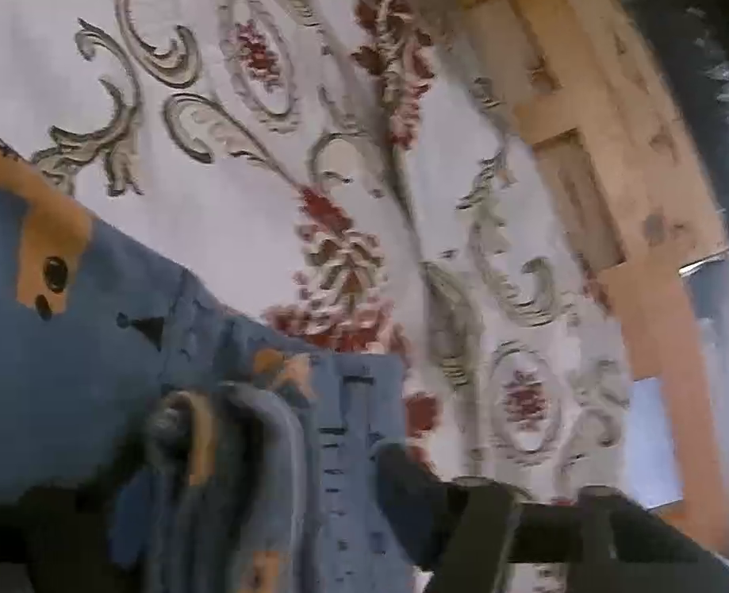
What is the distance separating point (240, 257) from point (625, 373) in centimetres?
36.0

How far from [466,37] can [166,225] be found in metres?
0.438

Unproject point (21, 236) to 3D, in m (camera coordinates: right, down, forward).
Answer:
(-0.078, -0.014, 0.118)

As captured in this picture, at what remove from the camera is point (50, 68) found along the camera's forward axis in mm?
155

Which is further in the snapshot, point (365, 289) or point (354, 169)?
point (354, 169)

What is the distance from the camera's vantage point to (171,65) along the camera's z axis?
21.4cm

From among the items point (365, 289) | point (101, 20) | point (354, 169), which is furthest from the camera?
point (354, 169)

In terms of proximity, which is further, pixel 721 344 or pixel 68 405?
pixel 721 344

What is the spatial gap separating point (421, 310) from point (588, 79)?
1.239 feet

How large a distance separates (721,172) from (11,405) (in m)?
0.636

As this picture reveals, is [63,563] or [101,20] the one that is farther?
[101,20]

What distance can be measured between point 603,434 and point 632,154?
29.9cm

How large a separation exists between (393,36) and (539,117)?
0.837 ft

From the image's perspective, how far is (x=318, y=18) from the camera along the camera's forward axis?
34.9 cm

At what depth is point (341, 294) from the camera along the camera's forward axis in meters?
0.253

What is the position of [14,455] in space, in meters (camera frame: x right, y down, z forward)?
(-0.072, 0.034, 0.105)

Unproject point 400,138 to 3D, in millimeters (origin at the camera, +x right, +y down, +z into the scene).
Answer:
(26, -105, 385)

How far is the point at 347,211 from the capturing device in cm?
29.0

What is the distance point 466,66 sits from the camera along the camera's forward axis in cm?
47.6

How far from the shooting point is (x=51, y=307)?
12.3 centimetres

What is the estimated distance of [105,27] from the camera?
7.24 inches

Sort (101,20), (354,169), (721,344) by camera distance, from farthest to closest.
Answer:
(721,344), (354,169), (101,20)

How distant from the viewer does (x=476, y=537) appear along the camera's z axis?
79mm
